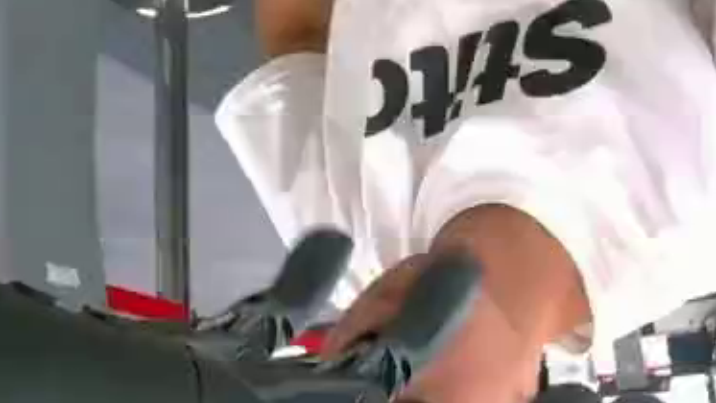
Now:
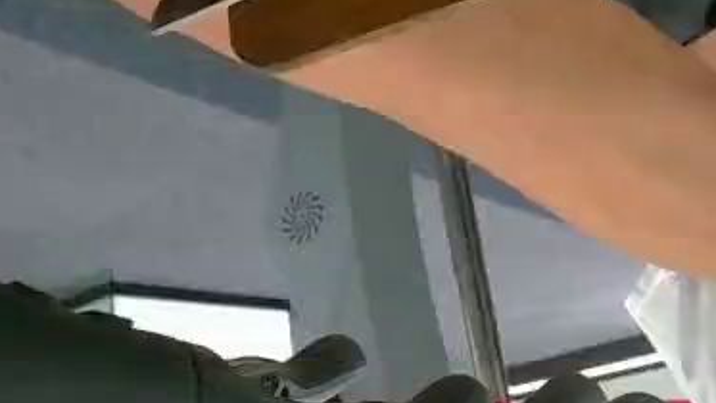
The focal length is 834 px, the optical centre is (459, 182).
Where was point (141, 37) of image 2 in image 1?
out of view
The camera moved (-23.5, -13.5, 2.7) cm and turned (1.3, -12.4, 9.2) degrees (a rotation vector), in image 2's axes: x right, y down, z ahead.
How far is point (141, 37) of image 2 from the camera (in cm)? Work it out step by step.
Same point in image 1: out of view, so can't triangulate
Estimated depth: about 174.7 cm
